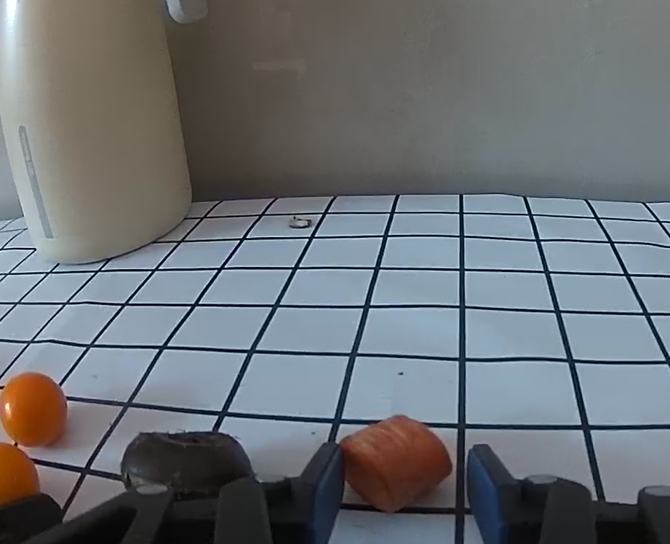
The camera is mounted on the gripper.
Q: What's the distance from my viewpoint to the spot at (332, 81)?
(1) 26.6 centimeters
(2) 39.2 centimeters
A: (2) 39.2 centimeters
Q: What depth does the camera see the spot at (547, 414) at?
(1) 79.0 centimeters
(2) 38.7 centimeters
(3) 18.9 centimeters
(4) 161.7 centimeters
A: (3) 18.9 centimeters
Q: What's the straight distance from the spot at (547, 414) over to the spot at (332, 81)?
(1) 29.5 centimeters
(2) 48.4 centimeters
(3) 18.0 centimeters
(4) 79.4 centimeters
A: (1) 29.5 centimeters
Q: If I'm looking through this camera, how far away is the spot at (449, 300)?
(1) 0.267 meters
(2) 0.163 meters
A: (1) 0.267 meters
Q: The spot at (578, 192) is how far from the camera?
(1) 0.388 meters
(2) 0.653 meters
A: (1) 0.388 meters
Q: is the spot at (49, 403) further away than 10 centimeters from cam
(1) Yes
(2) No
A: (1) Yes
